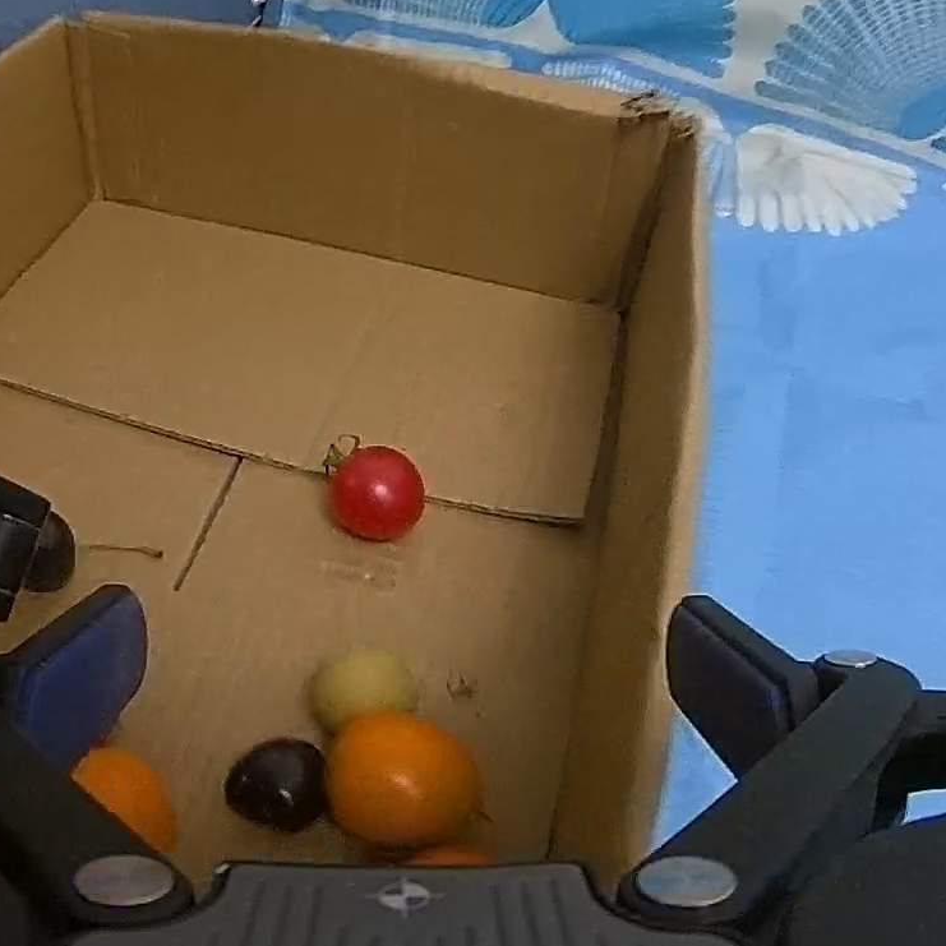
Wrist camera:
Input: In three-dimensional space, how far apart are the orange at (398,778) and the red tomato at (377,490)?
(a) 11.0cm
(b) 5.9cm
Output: (a)
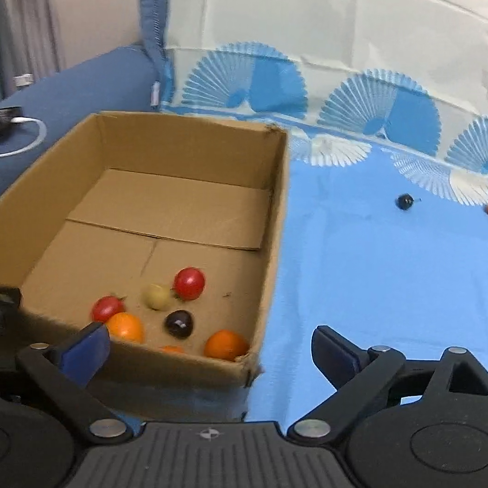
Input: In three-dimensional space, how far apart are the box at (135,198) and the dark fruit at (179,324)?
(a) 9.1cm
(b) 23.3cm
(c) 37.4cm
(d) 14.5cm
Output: (b)
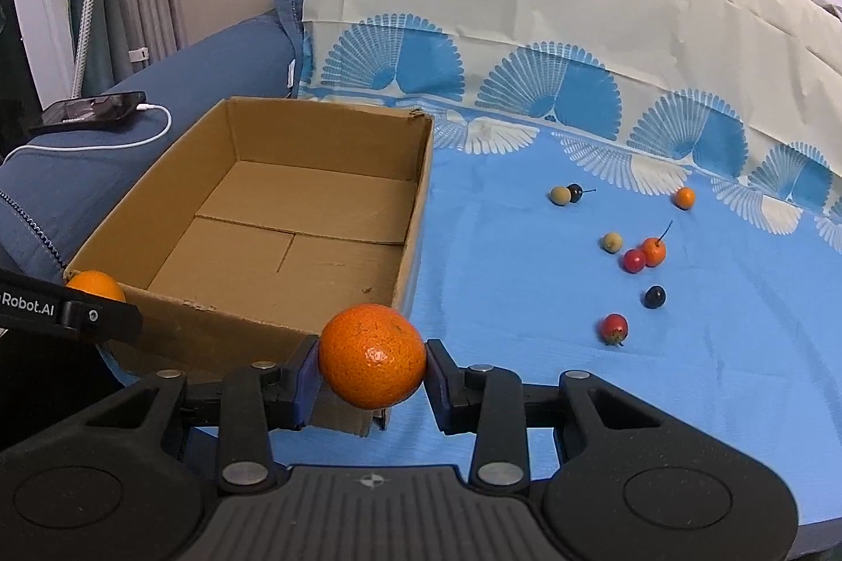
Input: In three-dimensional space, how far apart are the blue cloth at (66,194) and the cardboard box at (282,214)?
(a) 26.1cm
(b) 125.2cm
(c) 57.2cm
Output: (a)
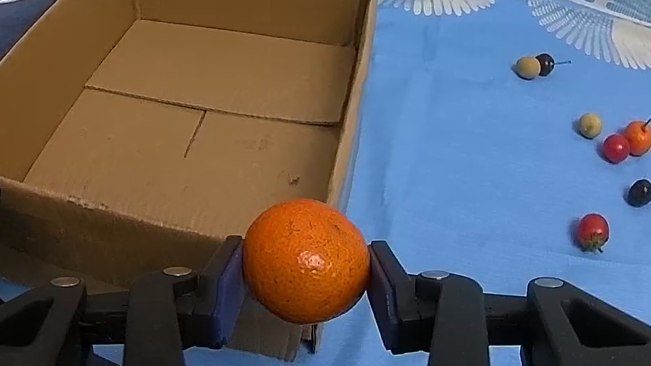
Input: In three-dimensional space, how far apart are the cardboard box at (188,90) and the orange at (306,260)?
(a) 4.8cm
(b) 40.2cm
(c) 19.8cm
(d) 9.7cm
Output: (b)
